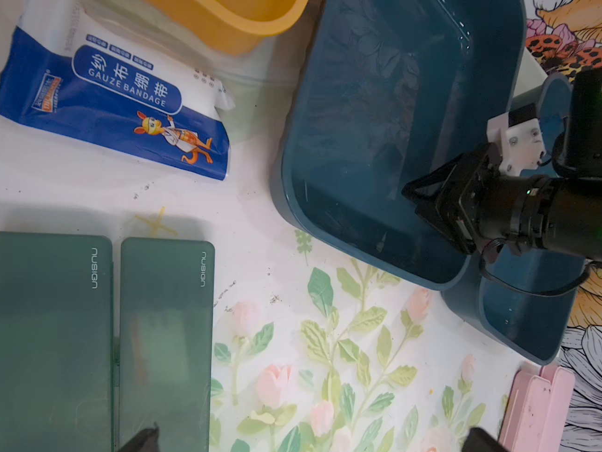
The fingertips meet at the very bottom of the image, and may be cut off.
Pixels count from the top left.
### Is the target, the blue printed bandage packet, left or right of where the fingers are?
I'm going with left.

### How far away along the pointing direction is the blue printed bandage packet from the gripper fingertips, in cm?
Approx. 17.1 centimeters.

